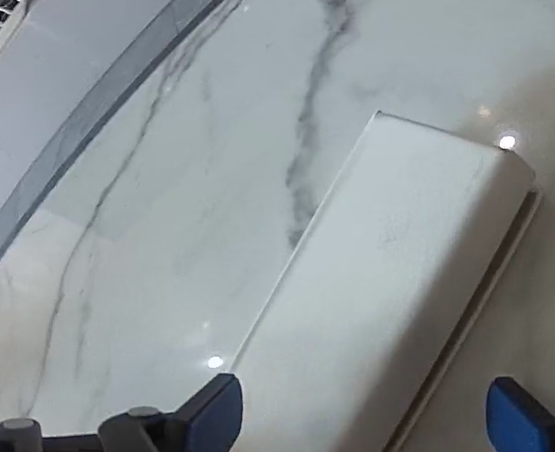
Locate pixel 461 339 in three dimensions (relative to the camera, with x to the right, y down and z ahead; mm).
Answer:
(54, 34, 163)

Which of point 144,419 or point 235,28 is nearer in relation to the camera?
point 144,419

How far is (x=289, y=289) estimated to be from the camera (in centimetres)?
18.1

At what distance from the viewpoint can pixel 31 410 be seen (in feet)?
1.123

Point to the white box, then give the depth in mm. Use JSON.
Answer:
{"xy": [377, 272], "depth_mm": 161}

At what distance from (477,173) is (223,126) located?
0.570ft

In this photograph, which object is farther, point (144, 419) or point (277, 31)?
point (277, 31)

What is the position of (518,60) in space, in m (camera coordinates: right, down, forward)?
(0.085, -0.061, 0.189)

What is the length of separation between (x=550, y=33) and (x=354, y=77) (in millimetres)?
88

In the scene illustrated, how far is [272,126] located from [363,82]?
0.168 ft

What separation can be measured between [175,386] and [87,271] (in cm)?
12.9

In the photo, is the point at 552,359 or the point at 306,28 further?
the point at 306,28

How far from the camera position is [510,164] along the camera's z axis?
0.147 meters

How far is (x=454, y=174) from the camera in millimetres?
155

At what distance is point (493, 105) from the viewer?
189 mm

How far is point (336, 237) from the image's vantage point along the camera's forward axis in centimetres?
17.6

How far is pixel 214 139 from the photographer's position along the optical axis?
299 mm

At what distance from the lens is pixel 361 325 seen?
15.8cm
